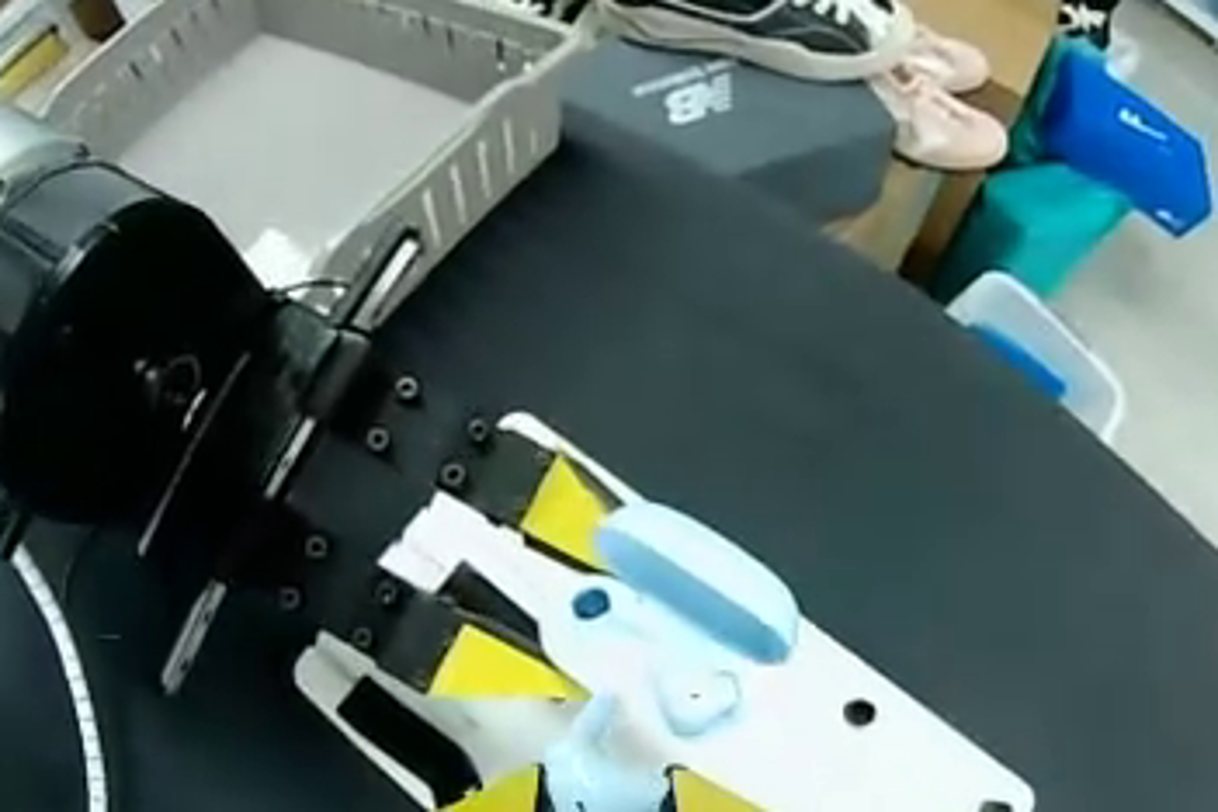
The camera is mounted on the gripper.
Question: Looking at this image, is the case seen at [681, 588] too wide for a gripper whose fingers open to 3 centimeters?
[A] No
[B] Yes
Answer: [A] No

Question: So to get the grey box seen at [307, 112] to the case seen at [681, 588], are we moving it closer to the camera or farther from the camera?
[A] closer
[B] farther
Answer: [A] closer

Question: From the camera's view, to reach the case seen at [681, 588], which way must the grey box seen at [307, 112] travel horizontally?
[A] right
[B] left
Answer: [A] right

